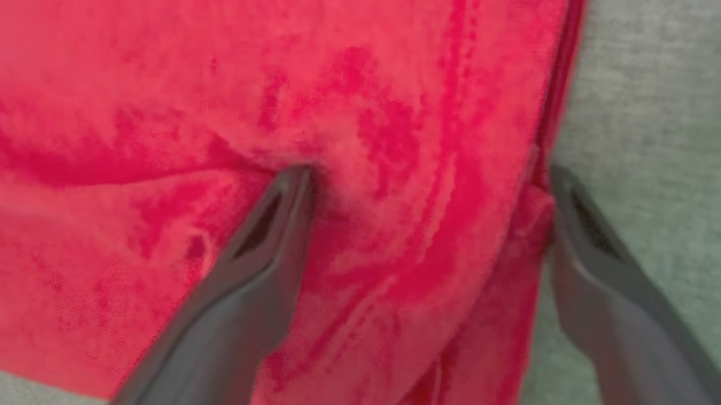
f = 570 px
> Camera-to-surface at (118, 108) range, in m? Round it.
Roughly 0.13 metres.
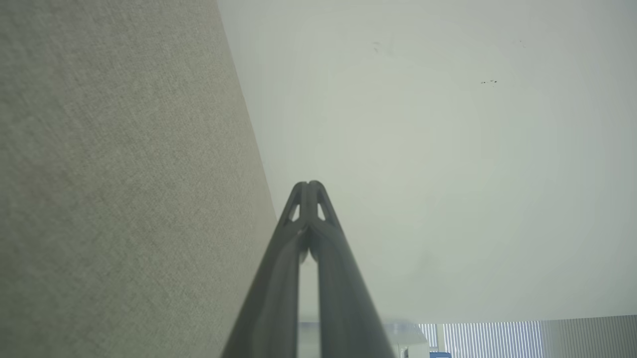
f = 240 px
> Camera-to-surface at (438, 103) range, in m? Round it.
Roughly 0.59 metres.
